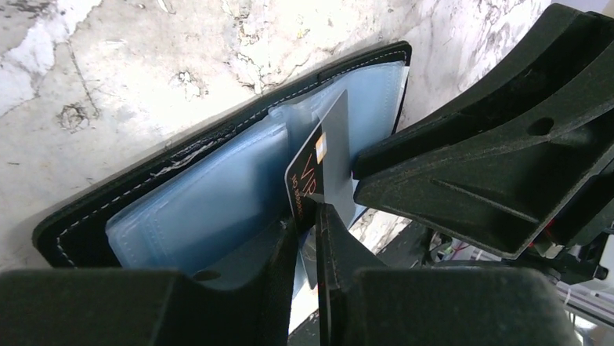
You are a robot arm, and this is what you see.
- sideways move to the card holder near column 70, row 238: 5.4 centimeters left
